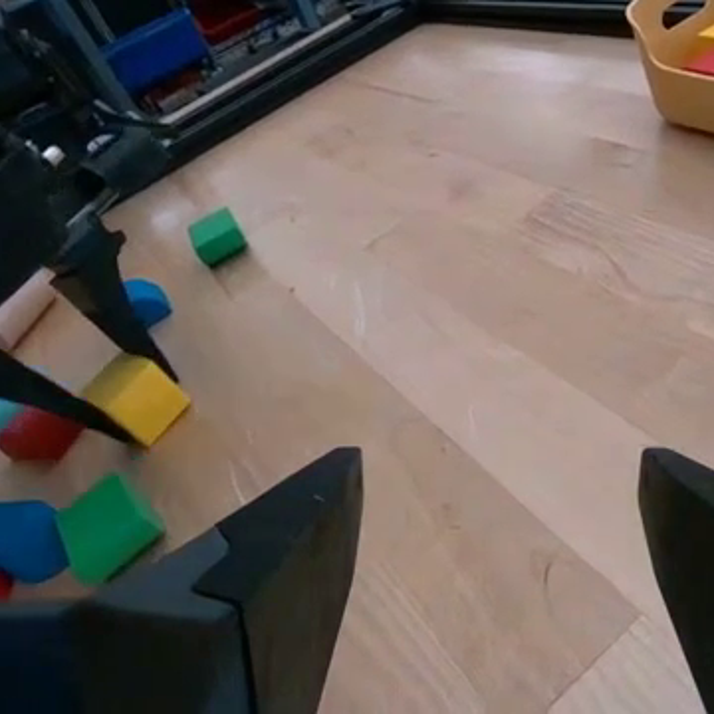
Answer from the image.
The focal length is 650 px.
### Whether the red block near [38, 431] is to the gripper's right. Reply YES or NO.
NO.

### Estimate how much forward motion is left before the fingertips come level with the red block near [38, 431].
About 188 millimeters.

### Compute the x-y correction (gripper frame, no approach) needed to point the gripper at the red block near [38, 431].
Left: 208 millimeters, then down: 89 millimeters.

